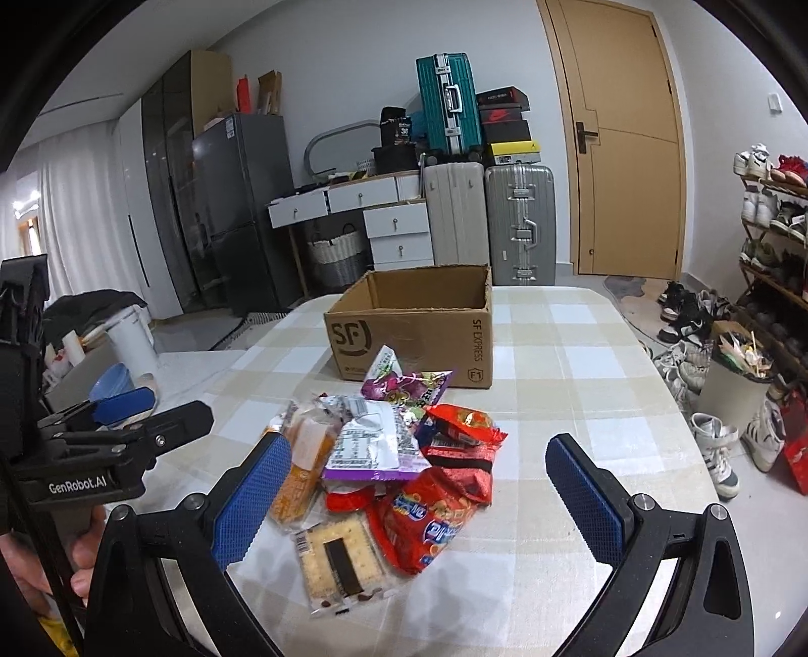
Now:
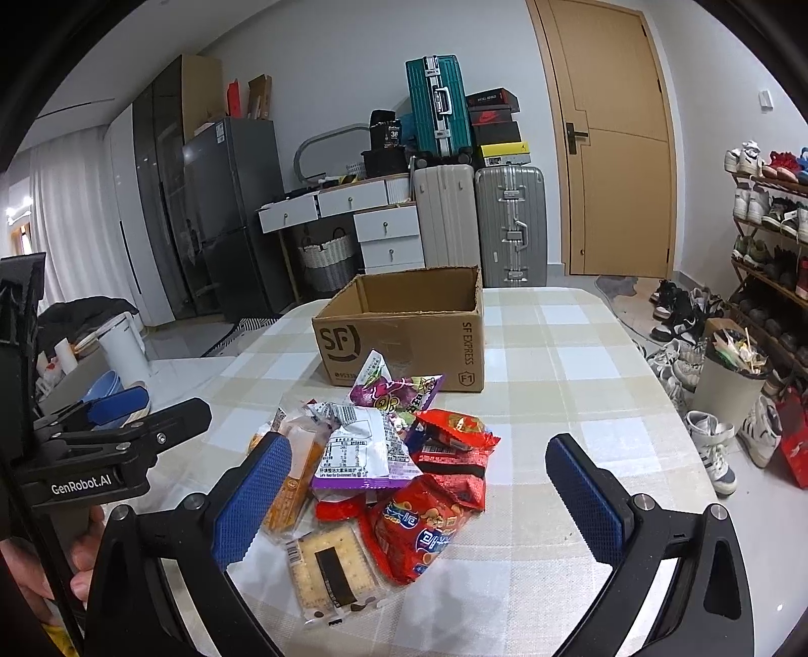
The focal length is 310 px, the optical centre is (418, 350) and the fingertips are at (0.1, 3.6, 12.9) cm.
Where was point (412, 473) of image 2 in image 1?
[421, 466]
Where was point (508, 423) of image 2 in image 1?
[515, 419]
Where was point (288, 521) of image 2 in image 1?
[298, 512]
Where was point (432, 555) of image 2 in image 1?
[439, 547]
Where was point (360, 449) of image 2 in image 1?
[371, 441]
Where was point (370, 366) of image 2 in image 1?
[381, 360]
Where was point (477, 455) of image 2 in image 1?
[485, 449]
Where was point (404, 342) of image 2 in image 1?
[415, 338]
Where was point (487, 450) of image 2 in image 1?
[494, 445]
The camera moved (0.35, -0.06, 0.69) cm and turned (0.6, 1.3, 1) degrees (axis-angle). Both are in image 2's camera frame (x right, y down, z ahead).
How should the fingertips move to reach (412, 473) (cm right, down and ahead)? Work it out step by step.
Same point in image 1: (421, 466)
Lens distortion: small
With the camera's turn undone = (421, 466) rotated by (-0.6, -1.3, -1) degrees = (416, 470)
Parallax in x = 416 − 412 = 4 px, too small to triangulate
Depth ≈ 23.0 cm
Right of the camera ≈ -0.5 cm
Down from the camera ≈ 9.6 cm
Offset = (right, down, depth) − fingertips = (-0.5, 9.6, 23.0) − (0.1, 3.6, 12.9) = (-0.6, 6.0, 10.1) cm
If I closed now, would that point be between the fingertips? no
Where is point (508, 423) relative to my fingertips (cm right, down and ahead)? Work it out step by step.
Same point in image 1: (515, 419)
Lens distortion: small
With the camera's turn undone = (515, 419) rotated by (-0.6, -1.3, -1) degrees = (509, 420)
Parallax in y = 420 − 423 = -3 px, too small to triangulate
Depth ≈ 32.3 cm
Right of the camera ≈ 9.9 cm
Down from the camera ≈ 7.9 cm
Offset = (right, down, depth) − fingertips = (9.9, 7.9, 32.3) − (0.1, 3.6, 12.9) = (9.8, 4.3, 19.4) cm
If I closed now, would that point be between the fingertips? no
